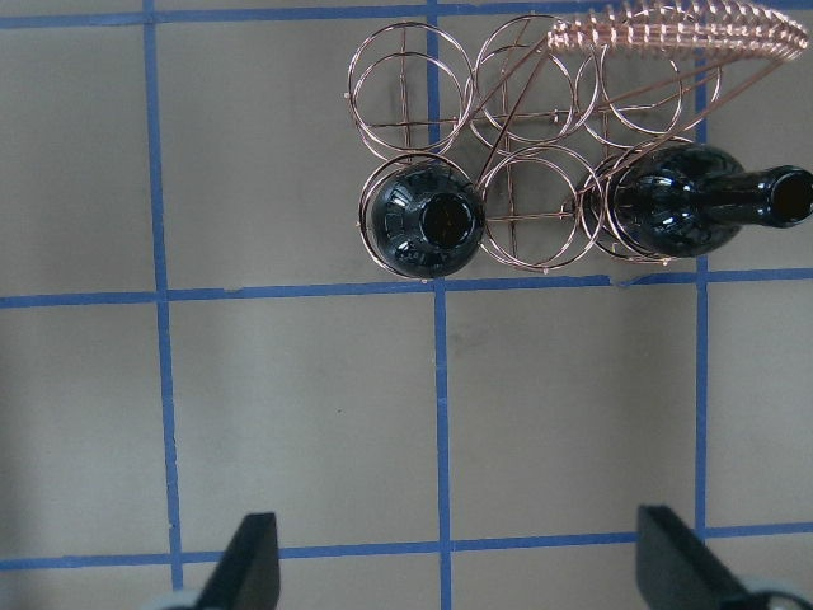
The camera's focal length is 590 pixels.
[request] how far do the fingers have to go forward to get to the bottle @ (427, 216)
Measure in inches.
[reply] approximately 4.5 in
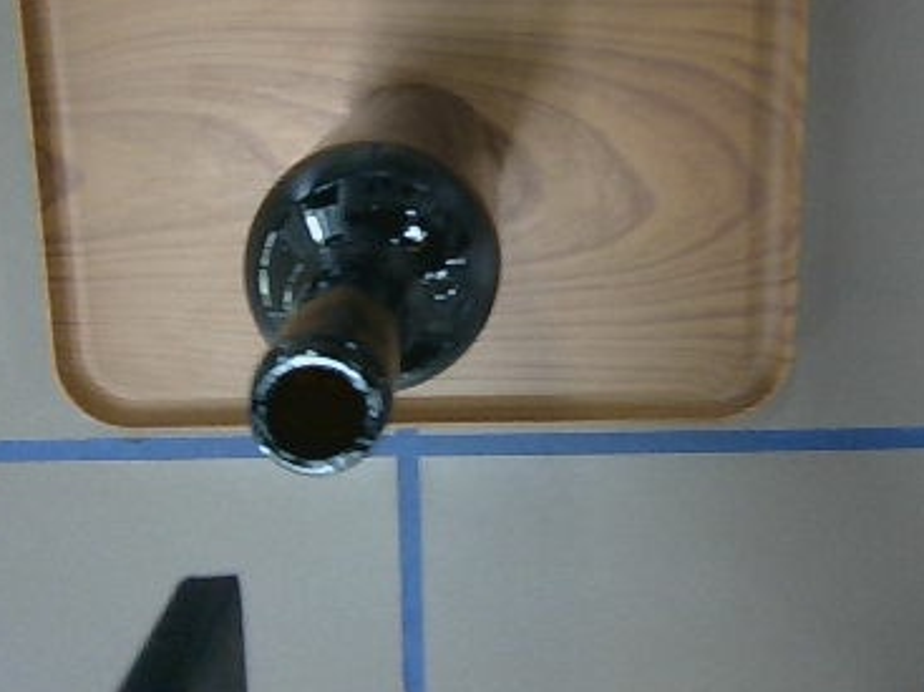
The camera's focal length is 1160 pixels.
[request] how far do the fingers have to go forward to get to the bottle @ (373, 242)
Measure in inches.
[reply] approximately 5.8 in
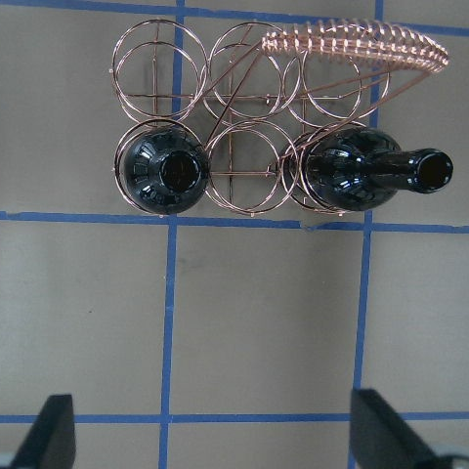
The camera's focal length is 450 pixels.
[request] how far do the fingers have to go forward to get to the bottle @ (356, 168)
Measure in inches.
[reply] approximately 8.2 in
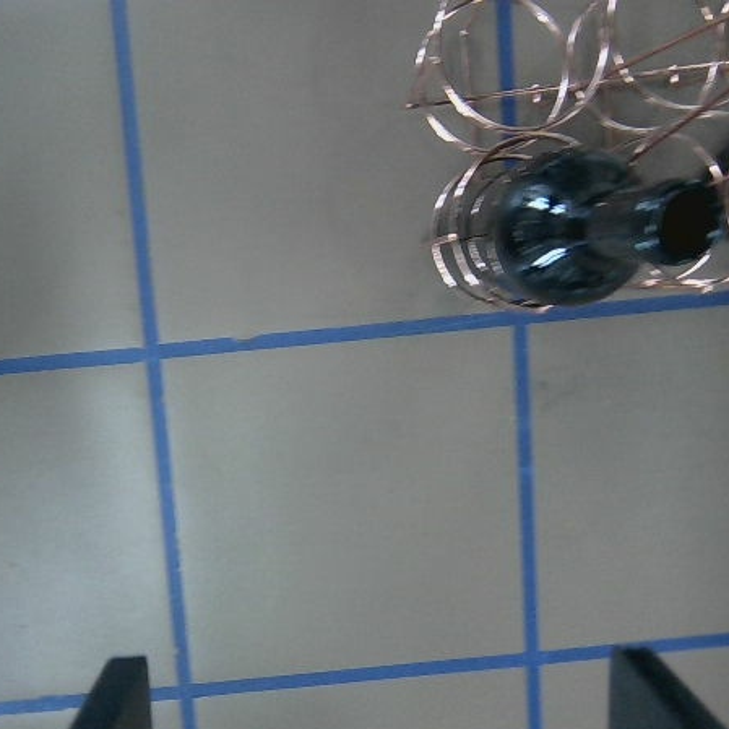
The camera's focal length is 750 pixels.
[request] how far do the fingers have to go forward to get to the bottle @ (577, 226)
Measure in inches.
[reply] approximately 6.1 in
